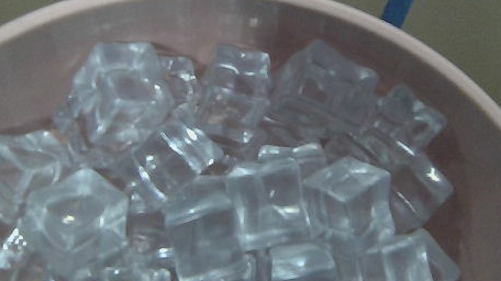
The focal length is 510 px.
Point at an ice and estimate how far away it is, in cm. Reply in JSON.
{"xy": [121, 98], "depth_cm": 15.3}
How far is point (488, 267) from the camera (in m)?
0.166
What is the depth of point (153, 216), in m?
0.165
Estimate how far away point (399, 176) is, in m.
0.164
